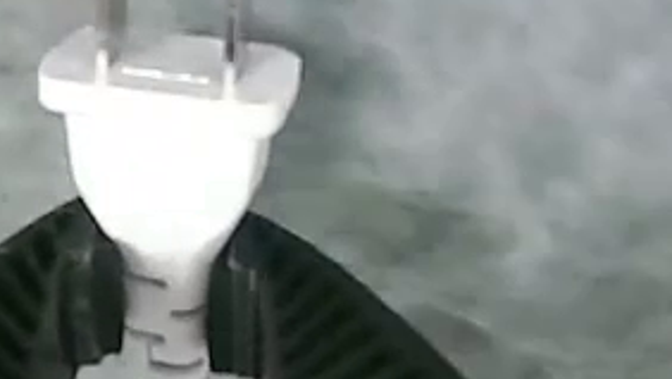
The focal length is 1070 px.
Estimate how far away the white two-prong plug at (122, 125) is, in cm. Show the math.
Physical span ≈ 2.4 cm
Endpoints: (40, 99), (263, 170)
Apparent span = √((263 − 40)² + (170 − 99)²) = 234 px
Depth = focal length × physical span ÷ apparent span = 1070 × 2.4 ÷ 234 = 11.0 cm
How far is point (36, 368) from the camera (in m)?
0.102
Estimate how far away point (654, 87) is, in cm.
12.5
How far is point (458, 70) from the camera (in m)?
0.126
